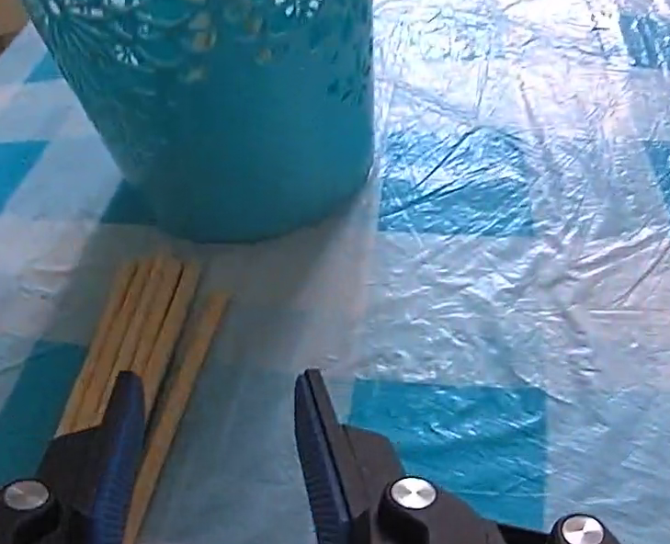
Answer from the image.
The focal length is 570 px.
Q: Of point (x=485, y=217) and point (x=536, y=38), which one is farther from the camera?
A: Point (x=536, y=38)
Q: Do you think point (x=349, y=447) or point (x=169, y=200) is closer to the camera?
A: Point (x=349, y=447)
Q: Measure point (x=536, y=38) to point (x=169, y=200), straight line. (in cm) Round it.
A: 20 centimetres
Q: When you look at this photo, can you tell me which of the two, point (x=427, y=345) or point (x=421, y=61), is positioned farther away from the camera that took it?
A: Point (x=421, y=61)
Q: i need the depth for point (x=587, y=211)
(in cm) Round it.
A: 19 centimetres
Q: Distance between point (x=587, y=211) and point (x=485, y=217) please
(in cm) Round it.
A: 4 centimetres
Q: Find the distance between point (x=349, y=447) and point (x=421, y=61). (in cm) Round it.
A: 21 centimetres
